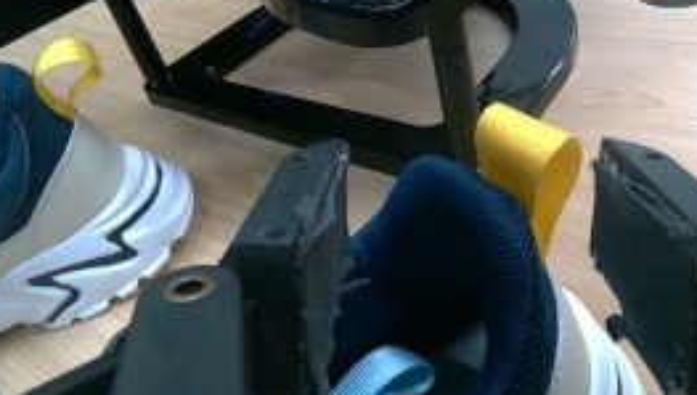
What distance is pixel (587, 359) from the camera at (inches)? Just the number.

5.8

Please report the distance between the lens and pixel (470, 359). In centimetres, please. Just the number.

15.8

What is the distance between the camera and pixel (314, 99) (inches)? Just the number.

14.7

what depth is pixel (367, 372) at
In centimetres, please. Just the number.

16.1

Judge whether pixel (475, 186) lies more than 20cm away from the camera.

No.

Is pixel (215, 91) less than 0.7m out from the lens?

Yes.

